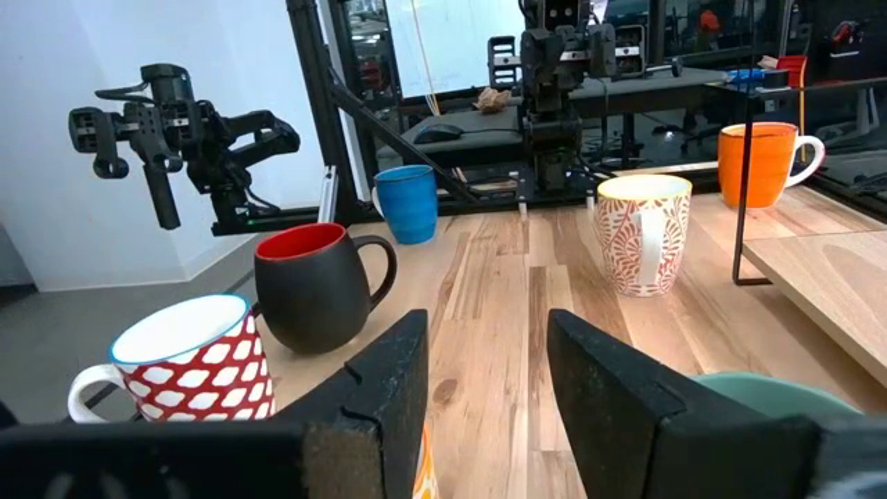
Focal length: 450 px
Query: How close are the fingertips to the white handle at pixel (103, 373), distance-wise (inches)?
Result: 11.2in
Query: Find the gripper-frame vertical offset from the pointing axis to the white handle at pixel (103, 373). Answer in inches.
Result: 4.3in down
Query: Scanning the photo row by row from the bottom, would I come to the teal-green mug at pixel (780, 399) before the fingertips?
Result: yes
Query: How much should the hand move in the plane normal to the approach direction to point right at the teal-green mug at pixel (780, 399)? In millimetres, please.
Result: 129mm right; 71mm down
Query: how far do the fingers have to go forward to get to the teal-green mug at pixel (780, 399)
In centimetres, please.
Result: 6.1cm
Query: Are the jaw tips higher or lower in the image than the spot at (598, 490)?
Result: higher
